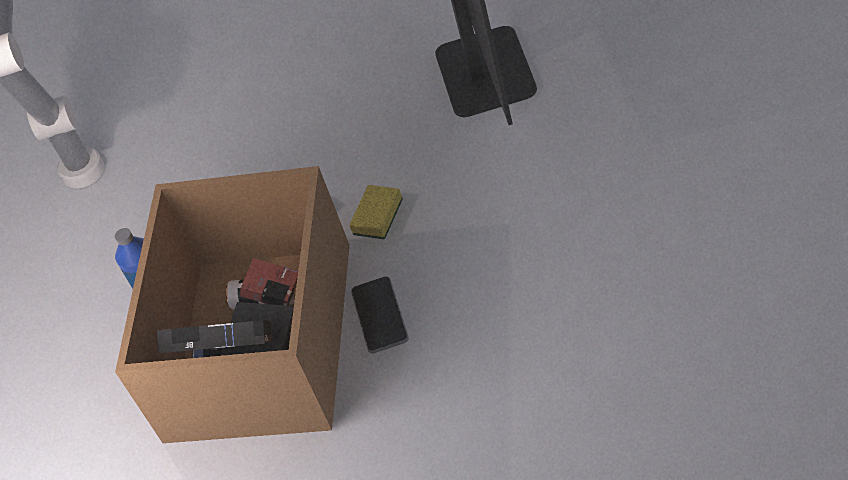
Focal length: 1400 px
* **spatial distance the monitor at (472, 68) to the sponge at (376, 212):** 0.38 m
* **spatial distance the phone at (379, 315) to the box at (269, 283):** 0.20 m
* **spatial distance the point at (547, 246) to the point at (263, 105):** 0.73 m
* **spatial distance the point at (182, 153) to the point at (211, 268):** 0.33 m
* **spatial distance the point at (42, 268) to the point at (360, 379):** 0.73 m
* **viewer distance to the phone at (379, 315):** 2.47 m
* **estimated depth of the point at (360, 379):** 2.40 m
